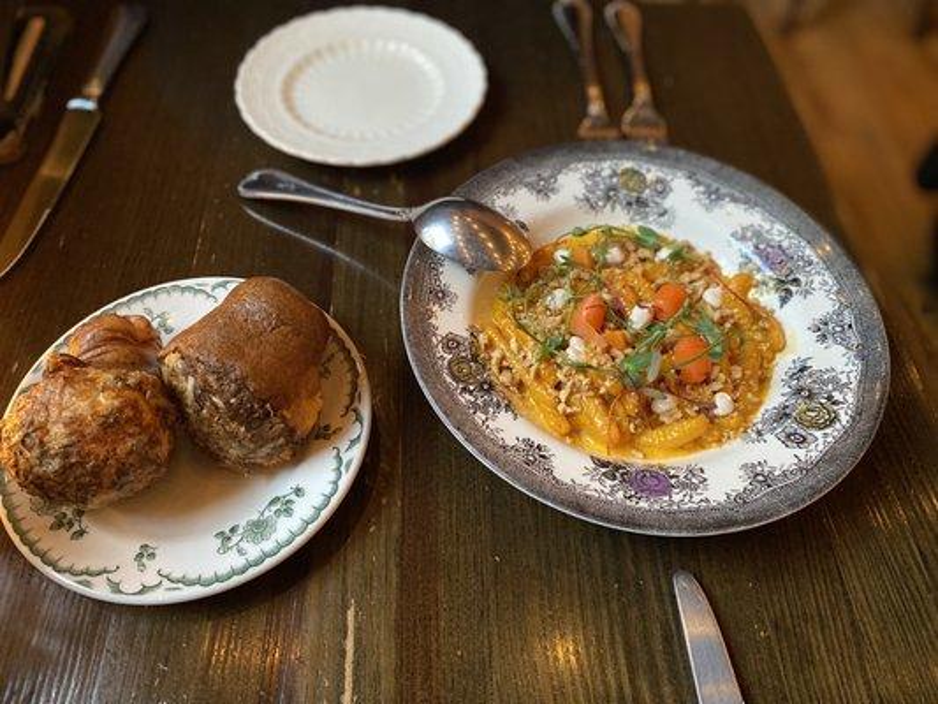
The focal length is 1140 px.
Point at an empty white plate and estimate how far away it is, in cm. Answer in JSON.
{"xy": [359, 85], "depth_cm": 77.8}
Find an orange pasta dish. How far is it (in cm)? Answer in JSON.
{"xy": [630, 345], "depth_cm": 63.6}
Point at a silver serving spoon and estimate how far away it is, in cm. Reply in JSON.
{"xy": [432, 219], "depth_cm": 66.5}
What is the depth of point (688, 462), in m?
0.591
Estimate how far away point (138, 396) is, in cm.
53.6
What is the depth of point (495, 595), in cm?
56.0
